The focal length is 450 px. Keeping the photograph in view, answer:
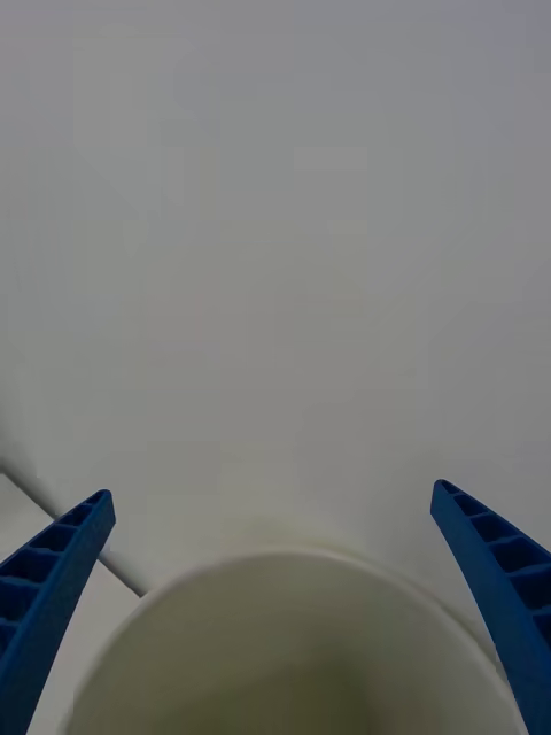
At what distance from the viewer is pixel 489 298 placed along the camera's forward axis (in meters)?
0.177

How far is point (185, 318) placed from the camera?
0.290 m

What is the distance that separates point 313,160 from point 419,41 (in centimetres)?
5.8

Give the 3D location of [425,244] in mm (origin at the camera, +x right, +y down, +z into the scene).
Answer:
(63, -52, 185)

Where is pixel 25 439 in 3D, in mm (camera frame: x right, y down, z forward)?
(-300, 84, 548)

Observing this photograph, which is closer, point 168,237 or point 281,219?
point 281,219

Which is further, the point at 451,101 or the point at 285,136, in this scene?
the point at 285,136

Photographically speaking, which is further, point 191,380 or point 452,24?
point 191,380

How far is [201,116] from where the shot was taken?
22.4 cm

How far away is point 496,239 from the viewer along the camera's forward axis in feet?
0.553

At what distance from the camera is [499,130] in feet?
0.509

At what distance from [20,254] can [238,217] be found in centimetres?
25.8

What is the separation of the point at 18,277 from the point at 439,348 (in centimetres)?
37.8

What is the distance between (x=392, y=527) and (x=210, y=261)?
0.183 metres

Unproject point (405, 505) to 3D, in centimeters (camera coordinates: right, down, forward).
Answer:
(7.2, 7.2, 24.1)

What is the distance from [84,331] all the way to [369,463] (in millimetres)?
255

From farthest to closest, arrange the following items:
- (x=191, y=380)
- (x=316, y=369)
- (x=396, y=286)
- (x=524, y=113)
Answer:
(x=191, y=380) → (x=316, y=369) → (x=396, y=286) → (x=524, y=113)

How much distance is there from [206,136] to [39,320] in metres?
0.270

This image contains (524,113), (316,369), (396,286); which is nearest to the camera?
(524,113)

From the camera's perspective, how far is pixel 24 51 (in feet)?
0.963

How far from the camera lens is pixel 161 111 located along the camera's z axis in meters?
0.238

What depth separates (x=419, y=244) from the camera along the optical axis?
0.610 feet

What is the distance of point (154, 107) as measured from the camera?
0.239 meters
